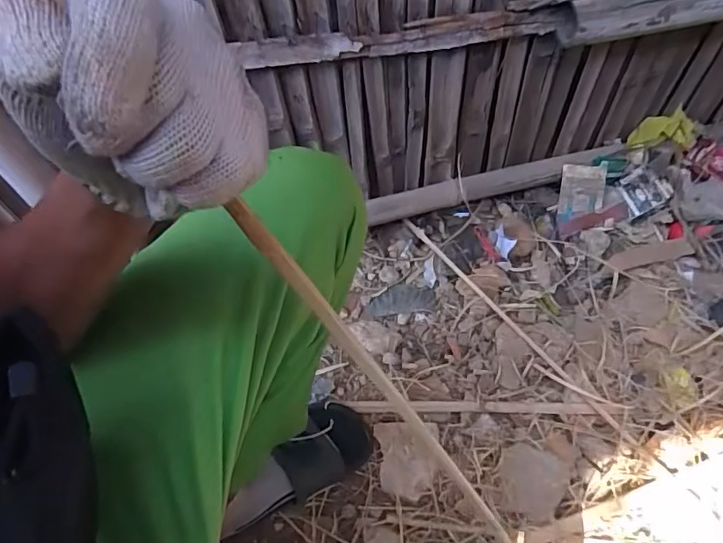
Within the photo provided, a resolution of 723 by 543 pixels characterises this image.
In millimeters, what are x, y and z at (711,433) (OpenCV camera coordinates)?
(491, 227, 708)

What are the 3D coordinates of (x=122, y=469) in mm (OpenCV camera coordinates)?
(-176, 145, 371)

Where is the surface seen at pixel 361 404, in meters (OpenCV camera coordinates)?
(-0.001, 0.204, 0.777)

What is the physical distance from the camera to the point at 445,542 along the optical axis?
2.203 ft

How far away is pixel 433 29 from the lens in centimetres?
63.8

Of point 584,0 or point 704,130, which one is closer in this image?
point 584,0

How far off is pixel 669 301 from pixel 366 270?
0.49m

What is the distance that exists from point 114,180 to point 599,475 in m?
0.70

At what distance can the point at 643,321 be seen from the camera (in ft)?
2.57

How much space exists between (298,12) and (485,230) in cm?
50.4

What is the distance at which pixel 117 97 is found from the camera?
163mm

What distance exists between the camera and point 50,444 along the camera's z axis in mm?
236

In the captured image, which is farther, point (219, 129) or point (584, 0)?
point (584, 0)

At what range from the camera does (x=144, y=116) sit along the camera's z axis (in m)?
0.19

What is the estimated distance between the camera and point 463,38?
65.7 centimetres

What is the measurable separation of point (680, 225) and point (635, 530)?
0.48 metres

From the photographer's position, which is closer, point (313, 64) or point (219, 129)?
point (219, 129)

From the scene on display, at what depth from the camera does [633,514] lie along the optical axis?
0.66 m

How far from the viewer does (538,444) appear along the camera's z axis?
28.12 inches

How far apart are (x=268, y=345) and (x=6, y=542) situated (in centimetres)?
20.7

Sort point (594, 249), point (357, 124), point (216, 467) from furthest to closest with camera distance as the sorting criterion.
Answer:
point (594, 249), point (357, 124), point (216, 467)

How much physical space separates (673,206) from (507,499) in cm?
55.4

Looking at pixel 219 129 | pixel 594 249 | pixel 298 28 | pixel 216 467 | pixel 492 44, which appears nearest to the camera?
pixel 219 129
